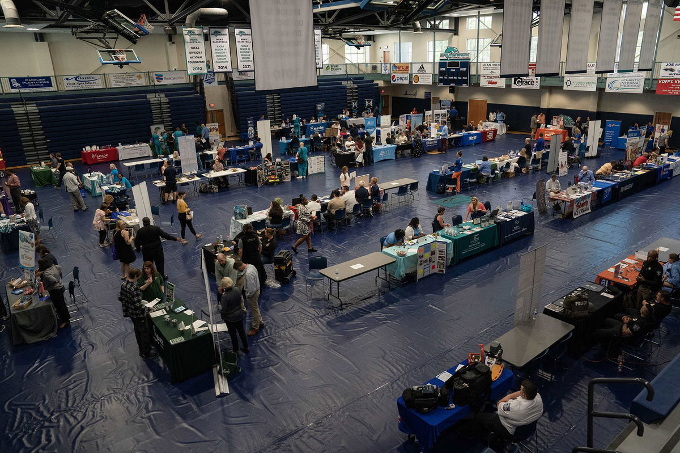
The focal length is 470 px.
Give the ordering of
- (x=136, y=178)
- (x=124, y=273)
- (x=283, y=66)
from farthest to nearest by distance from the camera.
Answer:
1. (x=136, y=178)
2. (x=124, y=273)
3. (x=283, y=66)

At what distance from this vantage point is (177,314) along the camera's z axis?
313 inches

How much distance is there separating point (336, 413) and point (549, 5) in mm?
9675

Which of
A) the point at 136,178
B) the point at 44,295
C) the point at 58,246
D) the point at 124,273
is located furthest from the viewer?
the point at 136,178

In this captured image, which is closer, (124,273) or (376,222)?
(124,273)

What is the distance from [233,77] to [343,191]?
60.8 ft

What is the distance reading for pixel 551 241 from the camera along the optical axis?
1247 centimetres

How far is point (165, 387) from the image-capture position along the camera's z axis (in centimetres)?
722

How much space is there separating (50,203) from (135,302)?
12142mm

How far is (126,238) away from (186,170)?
9.66 metres

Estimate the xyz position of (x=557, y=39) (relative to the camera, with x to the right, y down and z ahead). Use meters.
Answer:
(5.09, -4.37, 11.09)

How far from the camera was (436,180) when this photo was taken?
56.0ft

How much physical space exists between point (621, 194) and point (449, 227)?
8.22 meters

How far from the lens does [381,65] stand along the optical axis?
36.0 m

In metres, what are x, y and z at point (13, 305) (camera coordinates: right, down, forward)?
(-5.77, 1.39, 8.37)

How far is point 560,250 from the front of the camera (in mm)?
11797

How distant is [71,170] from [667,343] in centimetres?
1719

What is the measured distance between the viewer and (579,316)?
7617 mm

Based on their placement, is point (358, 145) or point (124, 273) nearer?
point (124, 273)

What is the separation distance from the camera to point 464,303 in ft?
31.0

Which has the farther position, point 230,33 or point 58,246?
point 230,33

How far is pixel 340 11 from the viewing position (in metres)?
23.2

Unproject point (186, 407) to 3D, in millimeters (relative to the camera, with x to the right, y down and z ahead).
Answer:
(-2196, 2598, 6785)
